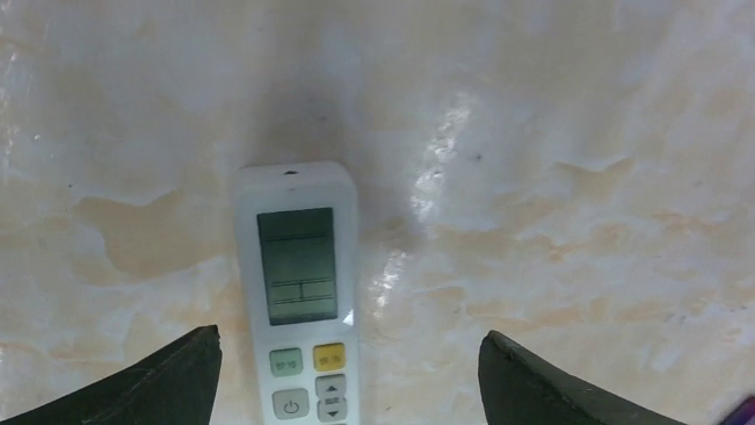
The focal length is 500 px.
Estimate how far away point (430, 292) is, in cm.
18.2
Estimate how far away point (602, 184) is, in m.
0.172
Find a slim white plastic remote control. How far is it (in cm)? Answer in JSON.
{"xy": [293, 197], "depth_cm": 13.8}
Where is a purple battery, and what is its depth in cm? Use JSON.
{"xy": [750, 412], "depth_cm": 23.7}
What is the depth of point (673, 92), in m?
0.159
